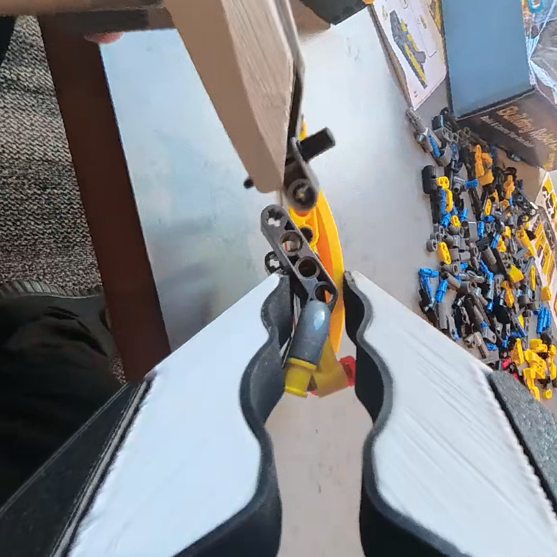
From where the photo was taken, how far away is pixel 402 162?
302 mm

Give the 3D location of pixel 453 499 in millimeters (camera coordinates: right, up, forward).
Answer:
(25, -32, 67)

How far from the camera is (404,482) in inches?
2.77

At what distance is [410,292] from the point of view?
11.29 inches

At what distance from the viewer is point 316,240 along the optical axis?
147 millimetres

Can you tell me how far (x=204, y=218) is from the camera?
0.19 m

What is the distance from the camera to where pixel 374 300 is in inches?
4.67

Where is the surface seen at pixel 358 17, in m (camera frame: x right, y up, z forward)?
(0.046, 0.141, 0.289)

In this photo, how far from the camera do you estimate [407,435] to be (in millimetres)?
79

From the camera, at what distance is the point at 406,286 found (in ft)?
0.93

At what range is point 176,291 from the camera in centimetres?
17.5
